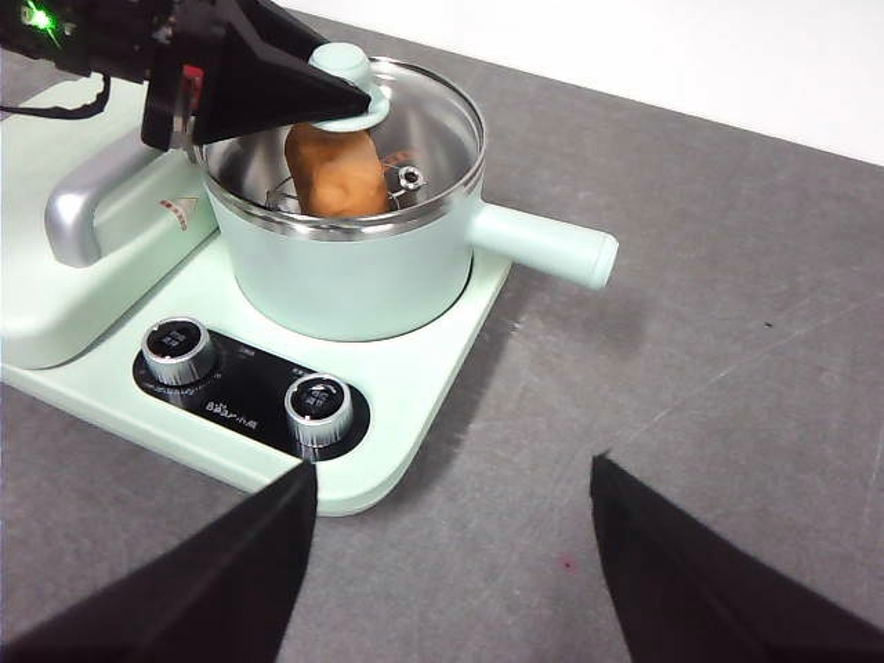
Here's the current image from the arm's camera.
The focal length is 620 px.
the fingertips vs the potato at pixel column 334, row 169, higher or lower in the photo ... Lower
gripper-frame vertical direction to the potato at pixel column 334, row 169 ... Up
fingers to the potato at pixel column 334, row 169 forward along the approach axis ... 24.9 centimetres
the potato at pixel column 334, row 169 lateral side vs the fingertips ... Left
